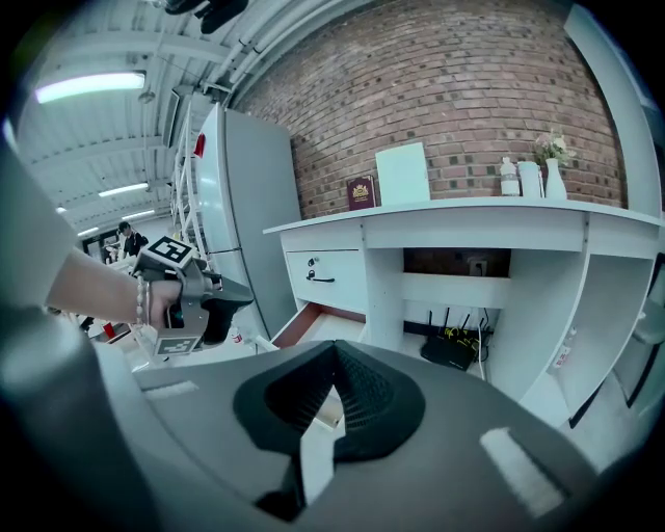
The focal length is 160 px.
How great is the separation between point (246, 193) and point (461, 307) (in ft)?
4.176

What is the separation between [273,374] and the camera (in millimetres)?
61

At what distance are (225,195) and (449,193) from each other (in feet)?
3.520

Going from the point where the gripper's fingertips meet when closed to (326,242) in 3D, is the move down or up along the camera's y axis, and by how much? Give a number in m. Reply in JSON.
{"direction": "up", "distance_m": 0.109}

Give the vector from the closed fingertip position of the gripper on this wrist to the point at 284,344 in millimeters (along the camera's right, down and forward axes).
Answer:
(-179, 249, 422)

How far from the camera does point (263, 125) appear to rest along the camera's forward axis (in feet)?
2.451

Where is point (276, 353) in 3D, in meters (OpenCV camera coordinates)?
(-0.034, 0.054, 0.082)

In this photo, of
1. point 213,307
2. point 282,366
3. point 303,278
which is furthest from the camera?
point 303,278

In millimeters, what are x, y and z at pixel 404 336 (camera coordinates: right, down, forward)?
(425, 446, 859)

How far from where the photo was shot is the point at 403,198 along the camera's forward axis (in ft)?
2.253

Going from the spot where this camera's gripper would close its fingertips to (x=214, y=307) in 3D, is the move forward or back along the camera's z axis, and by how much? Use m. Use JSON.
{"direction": "forward", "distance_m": 0.097}

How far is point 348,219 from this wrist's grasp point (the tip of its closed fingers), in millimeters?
311

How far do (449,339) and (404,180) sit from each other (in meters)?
0.860

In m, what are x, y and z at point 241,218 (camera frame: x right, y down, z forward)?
(-0.479, -0.227, 0.725)

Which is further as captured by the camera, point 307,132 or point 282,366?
point 307,132

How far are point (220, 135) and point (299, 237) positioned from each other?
0.732 m

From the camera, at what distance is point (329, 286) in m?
0.478

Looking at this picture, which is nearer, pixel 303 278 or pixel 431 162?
pixel 303 278

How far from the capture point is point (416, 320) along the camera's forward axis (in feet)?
2.725

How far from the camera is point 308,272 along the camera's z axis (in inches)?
20.38

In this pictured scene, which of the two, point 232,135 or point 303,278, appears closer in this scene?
point 303,278

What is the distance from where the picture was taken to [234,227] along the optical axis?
0.699 meters

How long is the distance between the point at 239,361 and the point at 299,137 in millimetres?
1331

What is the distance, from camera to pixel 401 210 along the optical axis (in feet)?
0.789

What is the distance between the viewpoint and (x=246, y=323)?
917mm

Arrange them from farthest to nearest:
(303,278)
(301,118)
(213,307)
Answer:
(301,118)
(303,278)
(213,307)

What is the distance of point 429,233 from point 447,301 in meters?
0.544
